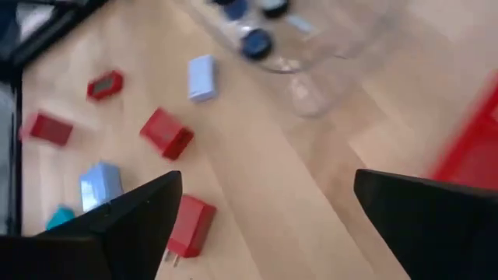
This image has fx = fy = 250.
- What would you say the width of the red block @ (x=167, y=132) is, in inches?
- The real-world width of the red block @ (x=167, y=132) is close to 1.6 in.
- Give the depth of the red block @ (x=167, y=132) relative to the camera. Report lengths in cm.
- The range from the camera to the red block @ (x=167, y=132) is 30.9 cm.
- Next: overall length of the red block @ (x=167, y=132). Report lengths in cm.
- Measured along its longest side, the red block @ (x=167, y=132) is about 6.1 cm.
